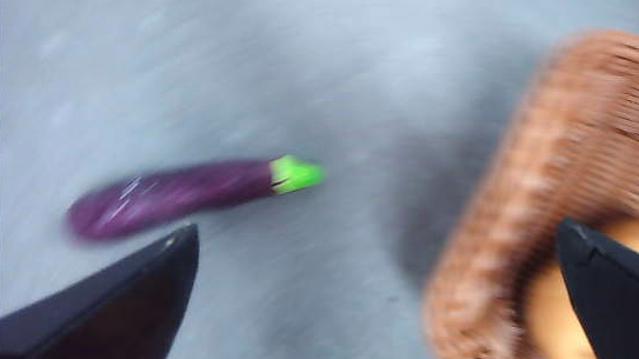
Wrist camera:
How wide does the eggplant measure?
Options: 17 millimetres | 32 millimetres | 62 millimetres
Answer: 32 millimetres
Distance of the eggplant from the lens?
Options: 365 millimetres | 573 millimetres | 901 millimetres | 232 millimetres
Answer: 365 millimetres
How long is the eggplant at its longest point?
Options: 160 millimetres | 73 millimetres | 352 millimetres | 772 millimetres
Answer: 160 millimetres
